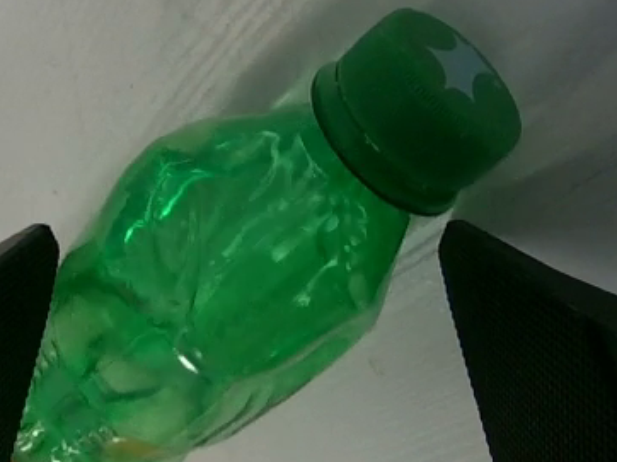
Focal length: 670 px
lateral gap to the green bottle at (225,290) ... left: 0.4 centimeters
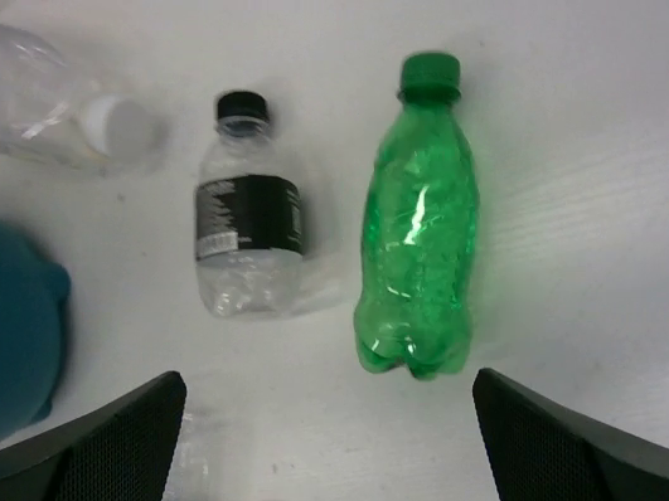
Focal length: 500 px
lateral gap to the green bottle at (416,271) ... right: 4.0 centimeters
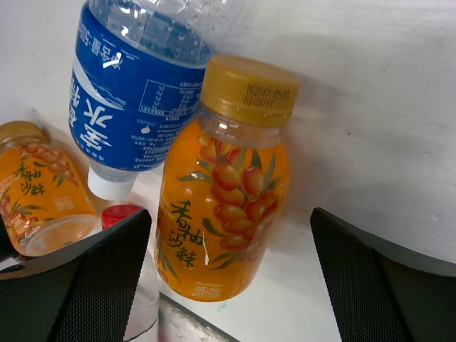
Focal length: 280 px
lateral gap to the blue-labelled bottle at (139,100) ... left: 4.0 centimeters
